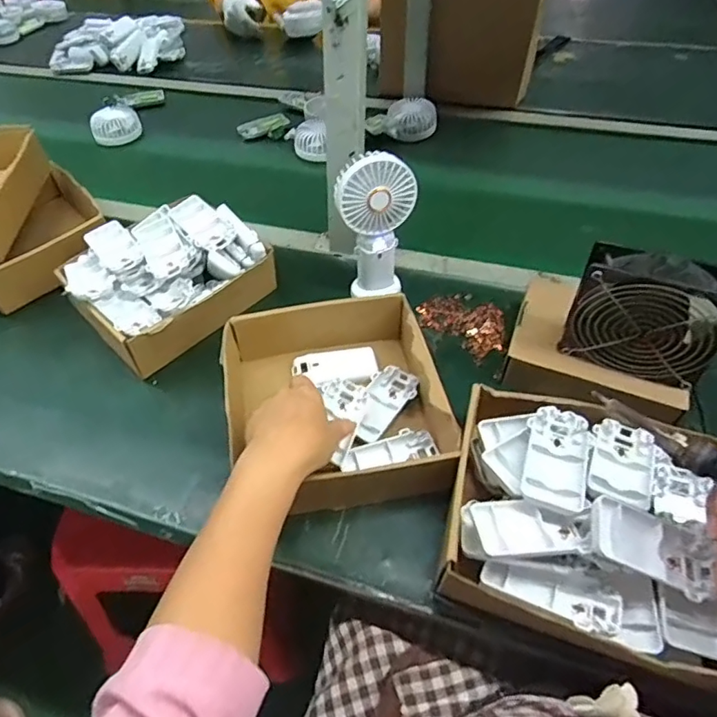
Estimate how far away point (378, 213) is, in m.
0.60
